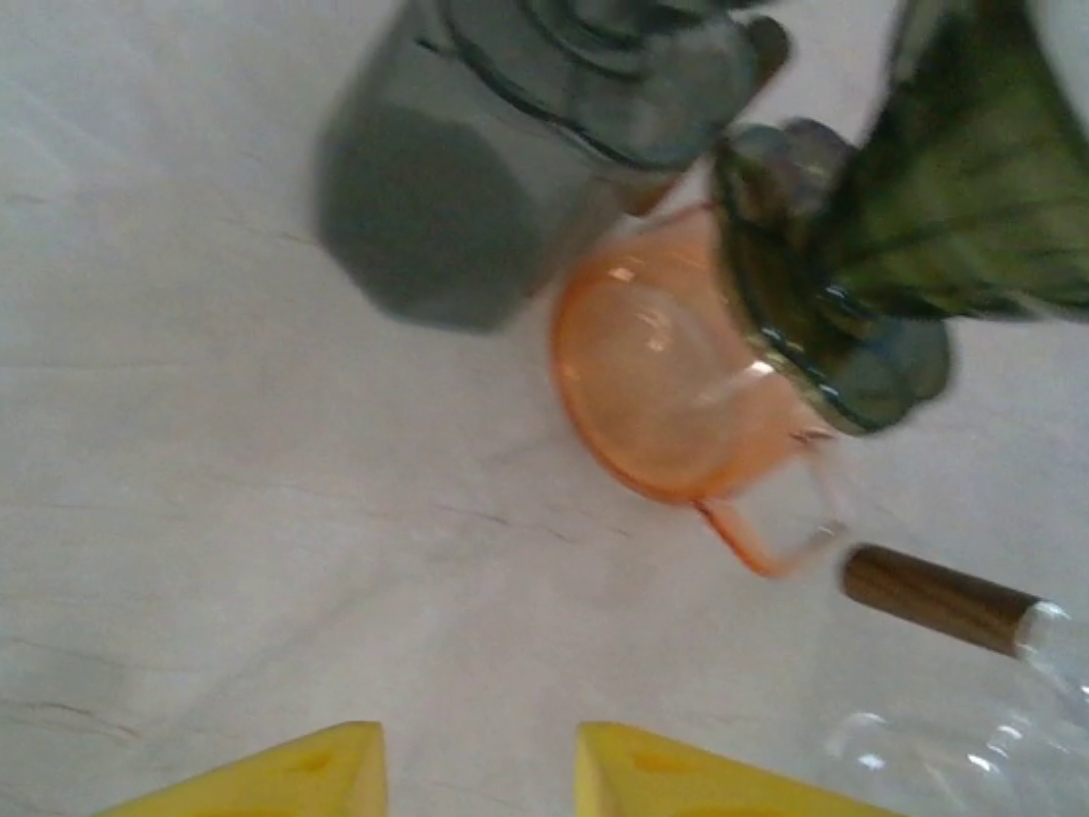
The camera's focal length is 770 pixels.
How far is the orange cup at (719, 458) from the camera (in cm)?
30.3
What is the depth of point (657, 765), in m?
0.079
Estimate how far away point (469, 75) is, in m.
0.167
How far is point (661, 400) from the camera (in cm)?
29.6
